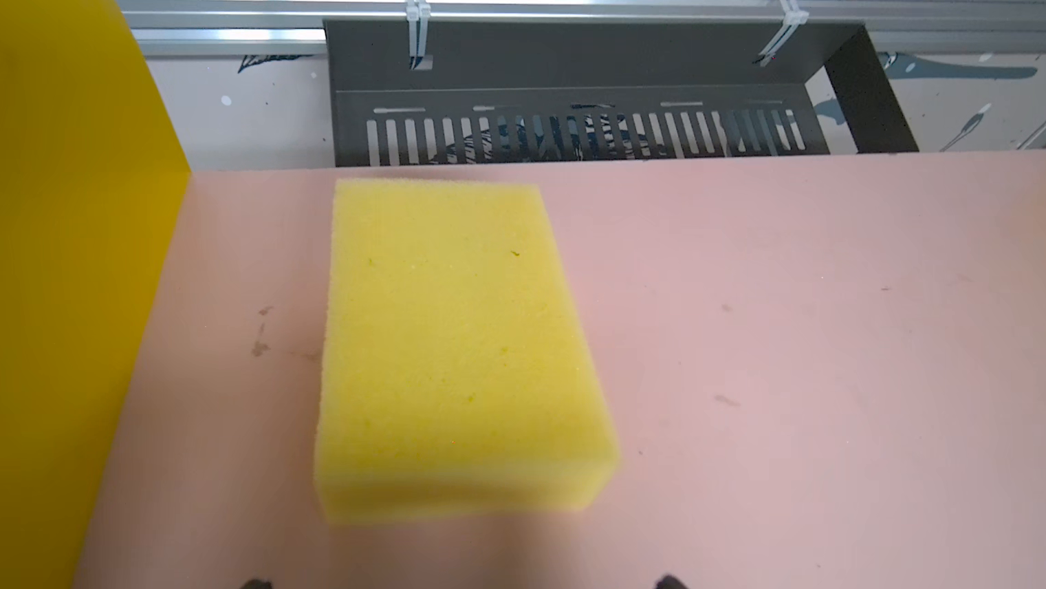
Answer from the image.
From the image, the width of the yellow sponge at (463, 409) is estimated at 6.9 centimetres.
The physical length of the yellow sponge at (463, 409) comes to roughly 9.8 centimetres.
